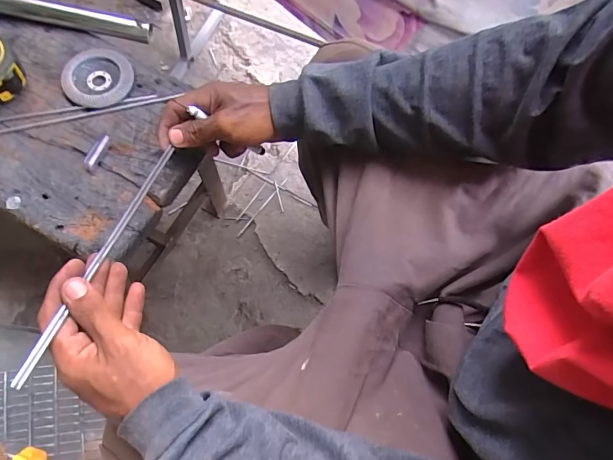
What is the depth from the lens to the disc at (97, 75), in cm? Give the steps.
Edge pixels: (60, 79), (134, 79)
Real size across the line of sight ~ 8.9 cm
Apparent size = 134 - 60 = 74 px
Focal length ~ 410 px
Distance = focal length * real size / apparent size = 410 * 8.9 / 74 = 49.3 cm
